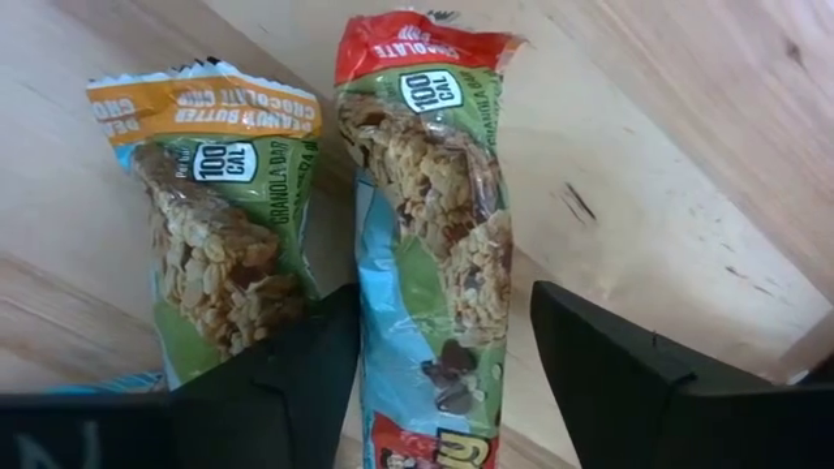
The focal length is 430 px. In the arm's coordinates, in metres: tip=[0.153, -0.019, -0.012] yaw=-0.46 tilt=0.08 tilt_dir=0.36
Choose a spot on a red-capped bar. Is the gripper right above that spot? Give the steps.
Red-capped bar: at (430, 235)
Where the gripper would land: (455, 304)
Error right in the picture ≈ -0.009 m
Error up in the picture ≈ 0.028 m
Picture right, in the arm's axes = (cos(yaw), sin(yaw)) = (cos(-0.46), sin(-0.46)) = (0.896, -0.444)
Picture up, in the arm's axes = (-sin(yaw), cos(yaw)) = (0.444, 0.896)
Move = error right × picture right + error up × picture up = -0.009 × (0.896, -0.444) + 0.028 × (0.444, 0.896) = (0.004, 0.029) m
Target = tip + move = (0.153, -0.019) + (0.004, 0.029) = (0.157, 0.010) m
Length of the move = √(0.004² + 0.029²) = 0.029 m
Lined up (within 0.02 m)? 0.029 ≥ 0.02, so no
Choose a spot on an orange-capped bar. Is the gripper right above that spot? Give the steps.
Orange-capped bar: at (214, 214)
Where the gripper would land: (455, 304)
Error right in the picture ≈ -0.049 m
Error up in the picture ≈ 0.031 m
Picture right, in the arm's axes = (cos(yaw), sin(yaw)) = (cos(-0.46), sin(-0.46)) = (0.896, -0.444)
Picture up, in the arm's axes = (-sin(yaw), cos(yaw)) = (0.444, 0.896)
Move = error right × picture right + error up × picture up = -0.049 × (0.896, -0.444) + 0.031 × (0.444, 0.896) = (-0.030, 0.050) m
Target = tip + move = (0.153, -0.019) + (-0.030, 0.050) = (0.123, 0.031) m
Length of the move = √((-0.030)² + 0.050²) = 0.058 m
Lined up (within 0.02 m)? 0.058 ≥ 0.02, so no
